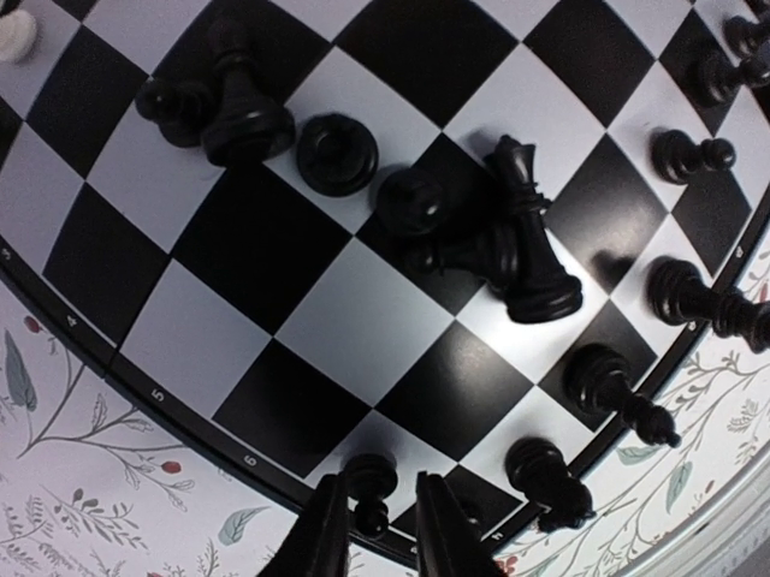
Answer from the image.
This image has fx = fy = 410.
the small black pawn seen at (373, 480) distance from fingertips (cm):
0.7
